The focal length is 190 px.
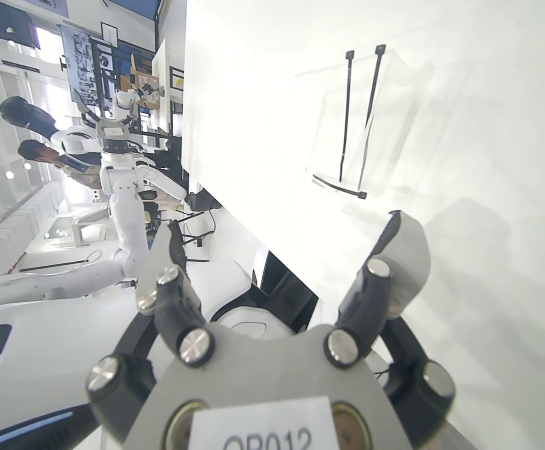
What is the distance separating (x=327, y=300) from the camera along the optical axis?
0.22m

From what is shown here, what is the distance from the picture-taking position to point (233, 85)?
1.245ft

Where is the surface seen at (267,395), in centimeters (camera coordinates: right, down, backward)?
(-0.5, 4.6, -4.7)

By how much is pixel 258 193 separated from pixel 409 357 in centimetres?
30.1

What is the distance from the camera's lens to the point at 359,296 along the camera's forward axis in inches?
2.77

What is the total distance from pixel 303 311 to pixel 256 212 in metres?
0.59

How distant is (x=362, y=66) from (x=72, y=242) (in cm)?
563.8

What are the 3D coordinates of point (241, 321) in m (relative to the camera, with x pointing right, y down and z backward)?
(-0.120, 0.293, -0.501)

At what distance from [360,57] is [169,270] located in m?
0.23

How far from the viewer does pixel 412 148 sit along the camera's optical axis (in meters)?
0.14

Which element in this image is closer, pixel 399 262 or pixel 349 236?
pixel 399 262

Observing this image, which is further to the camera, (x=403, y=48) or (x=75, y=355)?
(x=75, y=355)

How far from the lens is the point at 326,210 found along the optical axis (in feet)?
0.69

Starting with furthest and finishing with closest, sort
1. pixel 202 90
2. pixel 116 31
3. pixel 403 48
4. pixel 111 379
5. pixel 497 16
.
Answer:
pixel 116 31 → pixel 202 90 → pixel 403 48 → pixel 497 16 → pixel 111 379

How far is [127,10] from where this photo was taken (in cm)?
324.5

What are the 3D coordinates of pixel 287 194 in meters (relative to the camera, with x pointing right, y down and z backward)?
(0.002, -0.023, -0.272)

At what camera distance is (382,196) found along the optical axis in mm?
160

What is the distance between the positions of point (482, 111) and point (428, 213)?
0.218 ft

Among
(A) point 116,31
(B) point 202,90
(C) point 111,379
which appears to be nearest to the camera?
(C) point 111,379

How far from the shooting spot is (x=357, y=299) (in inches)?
2.76

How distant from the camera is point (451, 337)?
0.13 m

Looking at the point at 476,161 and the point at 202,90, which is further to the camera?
the point at 202,90

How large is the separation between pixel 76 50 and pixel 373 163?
16.444 ft
